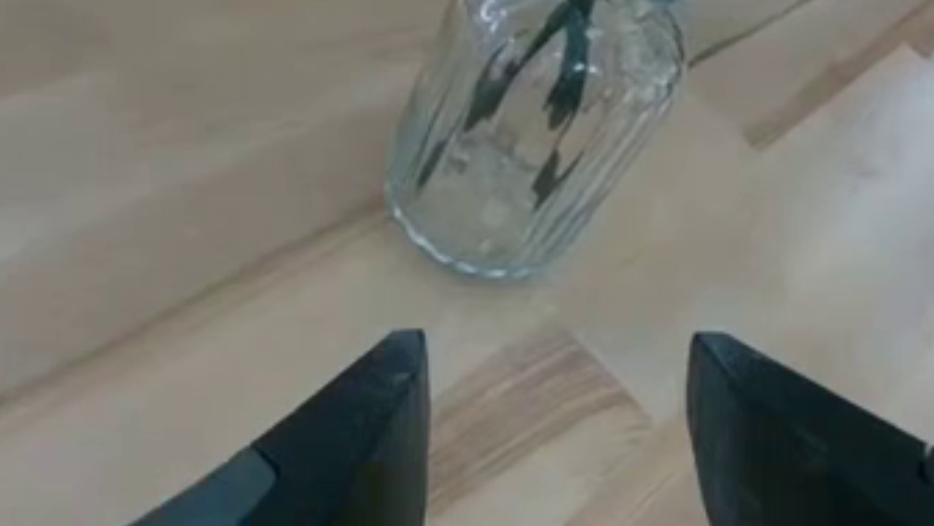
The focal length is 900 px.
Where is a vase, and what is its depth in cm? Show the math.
Location: (549, 79)
Endpoints: (431, 53), (644, 142)
Span in pixels = sqrt((644 - 431)^2 + (142 - 53)^2) = 231 px
Actual span ≈ 5.7 cm
Distance from the camera = focal length * actual span / span in pixels = 900 * 5.7 / 231 = 22.2 cm
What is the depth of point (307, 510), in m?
0.06
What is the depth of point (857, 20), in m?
0.44
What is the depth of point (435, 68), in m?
0.23
